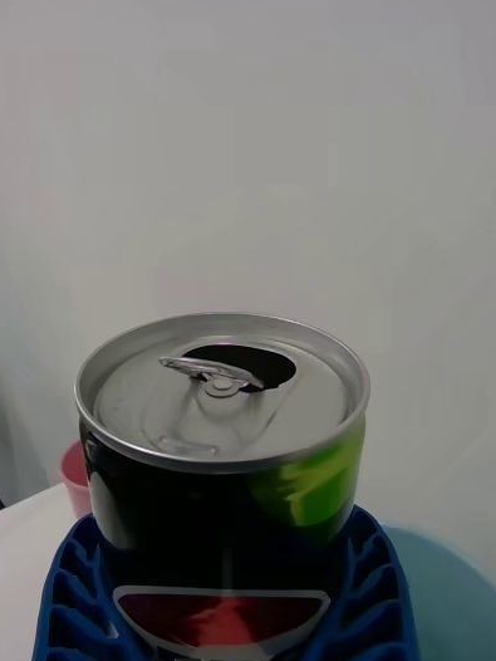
- Measure the straight-line distance from the spot at <416, 533> to the spot at <275, 197>. (in cm)
- 25.5 cm.
- If I'm looking through this camera, how far away is the spot at <443, 377> (cm)?
- 31.7 cm.
- Is the gap between the camera and the spot at <275, 197> smaller than 90 cm?
- Yep.
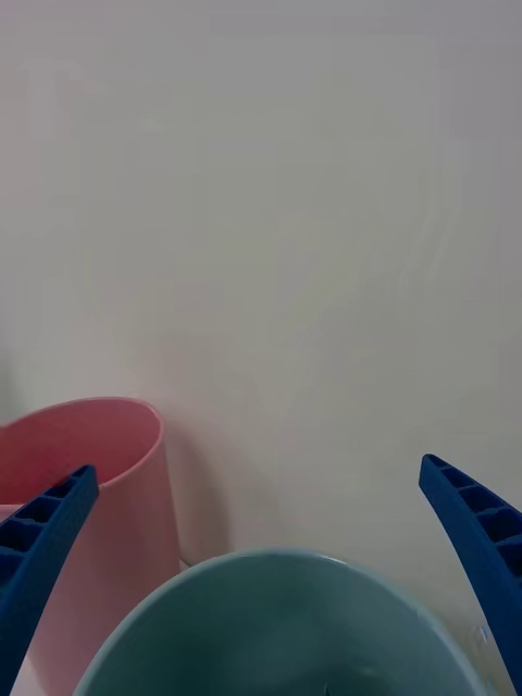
- Measure the straight-line distance from the spot at <487, 83> to the spot at <451, 381>. (in cm)
- 14.5 cm.
- If I'm looking through this camera, how far away is the spot at <220, 280> (cm)?
- 33.0 cm.
- Is the gap between the camera and the spot at <451, 381> smaller than 10 cm?
- Nope.
